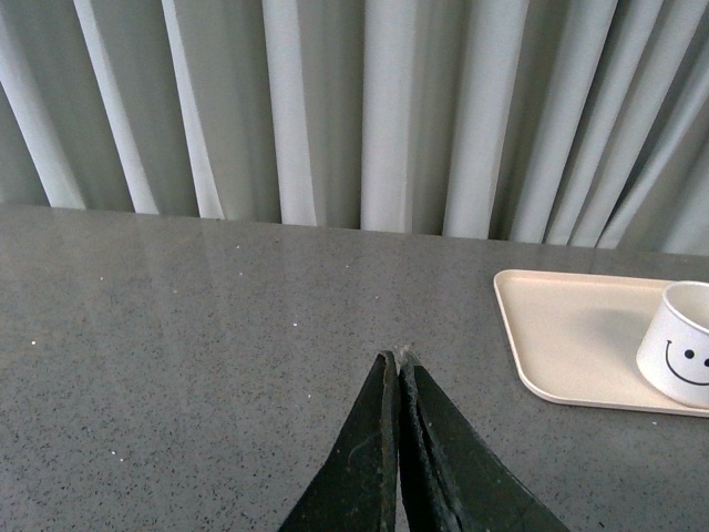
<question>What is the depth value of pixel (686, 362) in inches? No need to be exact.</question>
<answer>Relative to the camera, pixel (686, 362) sits at a depth of 15in.</answer>
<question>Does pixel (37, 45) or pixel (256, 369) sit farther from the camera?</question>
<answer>Between pixel (256, 369) and pixel (37, 45), the one that lies farther from the camera is pixel (37, 45).</answer>
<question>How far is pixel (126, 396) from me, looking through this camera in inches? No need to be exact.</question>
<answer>From the lens, pixel (126, 396) is about 16in away.</answer>
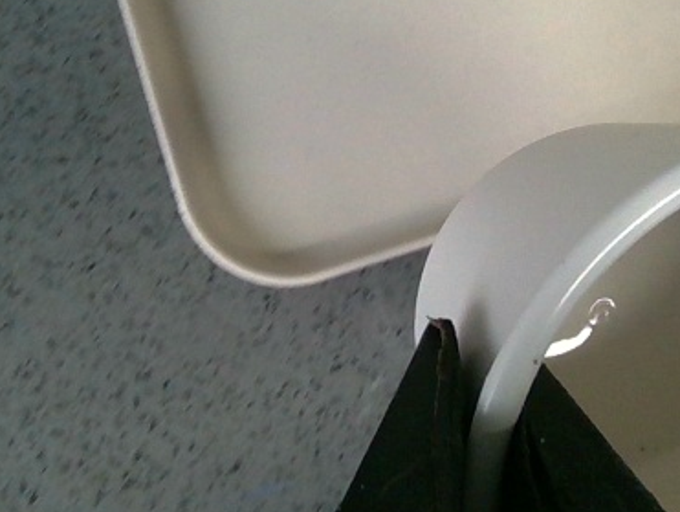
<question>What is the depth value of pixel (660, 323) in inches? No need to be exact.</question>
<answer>Relative to the camera, pixel (660, 323) sits at a depth of 7in.</answer>
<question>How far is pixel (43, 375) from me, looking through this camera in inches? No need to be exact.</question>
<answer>From the lens, pixel (43, 375) is about 9in away.</answer>
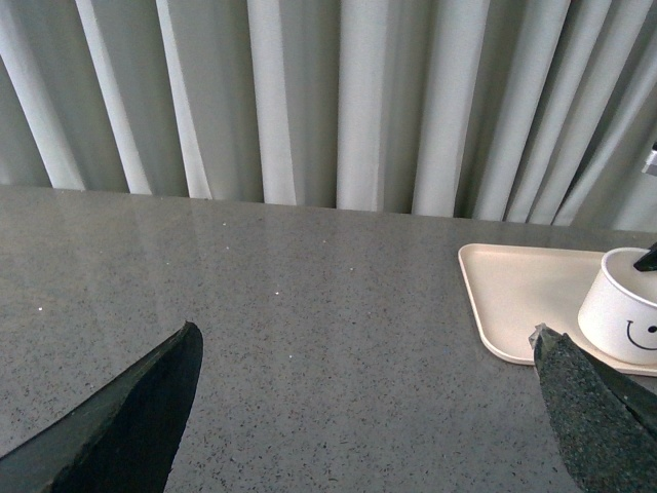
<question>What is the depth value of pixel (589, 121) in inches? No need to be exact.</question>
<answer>Relative to the camera, pixel (589, 121) sits at a depth of 22in.</answer>
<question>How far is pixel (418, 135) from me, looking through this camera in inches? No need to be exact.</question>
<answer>From the lens, pixel (418, 135) is about 26in away.</answer>
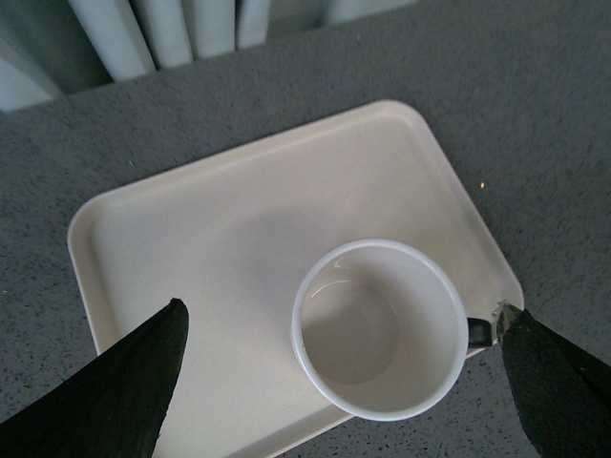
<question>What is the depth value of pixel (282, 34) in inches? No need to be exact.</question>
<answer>Relative to the camera, pixel (282, 34) sits at a depth of 15in.</answer>
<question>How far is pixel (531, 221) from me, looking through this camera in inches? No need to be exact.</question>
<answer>From the lens, pixel (531, 221) is about 13in away.</answer>
